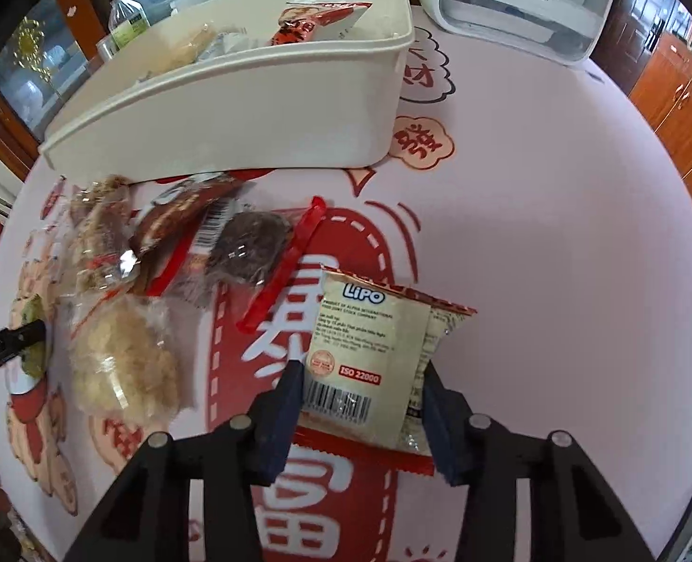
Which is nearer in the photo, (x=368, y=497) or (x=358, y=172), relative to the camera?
(x=368, y=497)

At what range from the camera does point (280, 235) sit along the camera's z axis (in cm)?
13.5

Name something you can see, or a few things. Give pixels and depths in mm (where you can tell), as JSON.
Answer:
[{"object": "white appliance", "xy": [513, 4]}, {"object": "white bin", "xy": [245, 104], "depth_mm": 117}, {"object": "cream Lipo biscuit packet", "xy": [371, 353], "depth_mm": 106}, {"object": "dark brownie pack", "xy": [248, 249], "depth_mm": 133}]

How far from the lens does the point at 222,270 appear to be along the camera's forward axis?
5.12 inches

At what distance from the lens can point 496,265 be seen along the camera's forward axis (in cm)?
14.1

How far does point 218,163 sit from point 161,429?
167 mm

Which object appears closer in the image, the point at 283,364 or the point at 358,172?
the point at 283,364

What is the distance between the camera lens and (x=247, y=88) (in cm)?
10.7

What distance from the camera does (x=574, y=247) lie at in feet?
0.466

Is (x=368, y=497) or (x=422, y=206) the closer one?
(x=368, y=497)

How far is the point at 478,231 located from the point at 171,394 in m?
0.187

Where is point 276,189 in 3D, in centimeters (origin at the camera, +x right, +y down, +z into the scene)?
(-4.3, -5.6, 16.7)

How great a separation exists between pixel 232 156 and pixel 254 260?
81 mm

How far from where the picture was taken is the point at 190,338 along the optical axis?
13.8cm

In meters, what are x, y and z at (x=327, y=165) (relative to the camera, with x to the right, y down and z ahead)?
(-0.012, -0.070, 0.164)

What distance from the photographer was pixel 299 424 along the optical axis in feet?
0.344

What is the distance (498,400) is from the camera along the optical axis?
117mm

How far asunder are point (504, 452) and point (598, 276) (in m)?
0.152
